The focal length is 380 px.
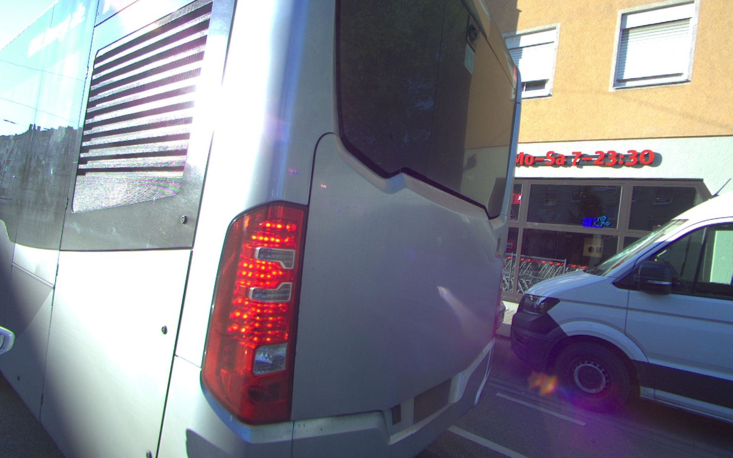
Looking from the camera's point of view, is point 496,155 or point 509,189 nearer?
point 496,155

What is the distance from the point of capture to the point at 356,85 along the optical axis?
4.25ft

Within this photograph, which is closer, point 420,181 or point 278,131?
point 278,131

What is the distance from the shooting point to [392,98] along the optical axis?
1.40 metres

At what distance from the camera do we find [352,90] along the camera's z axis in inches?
49.3

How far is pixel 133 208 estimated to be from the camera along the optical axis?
1463 millimetres

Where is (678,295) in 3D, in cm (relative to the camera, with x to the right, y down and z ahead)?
(302, 52, 366)

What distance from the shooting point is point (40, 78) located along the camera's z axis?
8.73 feet

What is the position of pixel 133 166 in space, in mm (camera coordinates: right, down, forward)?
(-1035, -309, 1661)

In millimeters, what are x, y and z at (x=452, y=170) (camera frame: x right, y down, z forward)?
(427, -335, 1911)

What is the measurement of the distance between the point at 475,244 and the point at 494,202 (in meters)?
0.48

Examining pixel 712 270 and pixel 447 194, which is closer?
pixel 447 194

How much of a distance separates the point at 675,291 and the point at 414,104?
3620mm

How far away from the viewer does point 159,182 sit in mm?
1590

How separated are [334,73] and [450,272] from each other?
3.75 ft

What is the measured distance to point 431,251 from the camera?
1730 millimetres

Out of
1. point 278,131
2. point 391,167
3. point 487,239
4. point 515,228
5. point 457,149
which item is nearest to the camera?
point 278,131

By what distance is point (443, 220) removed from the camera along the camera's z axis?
5.95 feet

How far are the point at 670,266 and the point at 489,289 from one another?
2503mm

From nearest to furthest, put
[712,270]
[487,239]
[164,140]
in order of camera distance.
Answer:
[164,140] → [487,239] → [712,270]

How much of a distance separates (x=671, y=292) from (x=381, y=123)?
12.3ft

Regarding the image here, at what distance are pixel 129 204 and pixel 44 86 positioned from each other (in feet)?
5.64

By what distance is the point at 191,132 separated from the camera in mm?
1418
